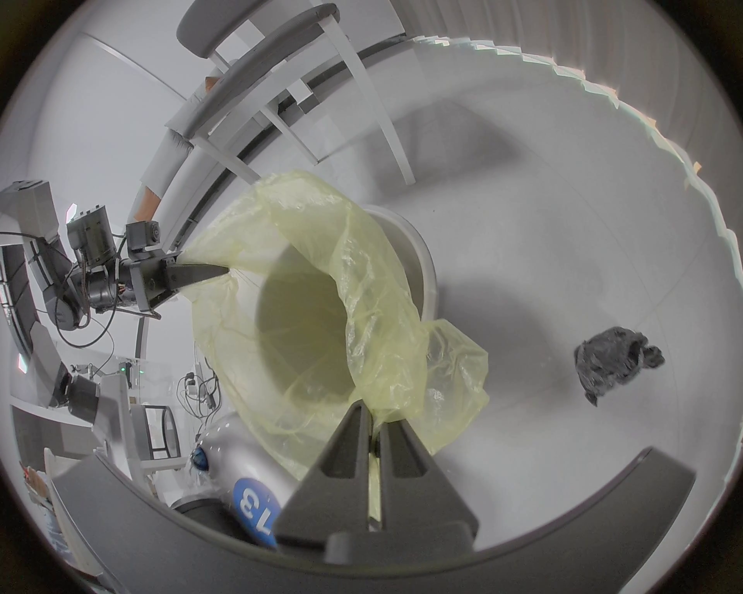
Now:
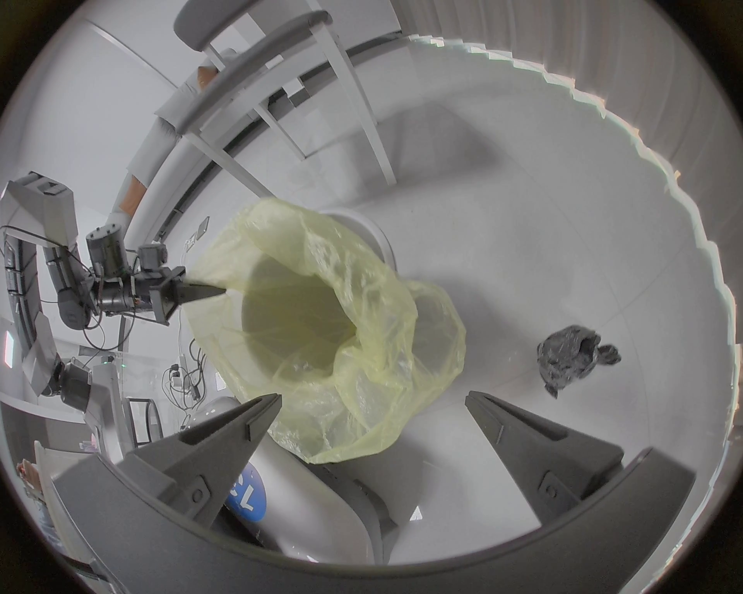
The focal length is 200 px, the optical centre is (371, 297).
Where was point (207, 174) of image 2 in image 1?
[221, 184]
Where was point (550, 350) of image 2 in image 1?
[594, 356]
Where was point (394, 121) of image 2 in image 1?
[407, 121]
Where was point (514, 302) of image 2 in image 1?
[548, 303]
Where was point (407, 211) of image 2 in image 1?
[428, 210]
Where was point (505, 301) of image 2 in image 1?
[538, 302]
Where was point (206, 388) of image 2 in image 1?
[221, 397]
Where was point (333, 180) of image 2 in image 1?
[348, 183]
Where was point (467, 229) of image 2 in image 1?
[493, 226]
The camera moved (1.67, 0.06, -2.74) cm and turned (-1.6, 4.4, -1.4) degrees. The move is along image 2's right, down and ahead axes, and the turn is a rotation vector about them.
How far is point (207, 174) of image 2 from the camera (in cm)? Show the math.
Match in image 1: (221, 184)
Lens distortion: too large to triangulate
Estimated depth ≈ 135.2 cm
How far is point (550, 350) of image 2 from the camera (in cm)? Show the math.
Match in image 1: (594, 356)
Lens distortion: too large to triangulate
Estimated depth ≈ 21.9 cm
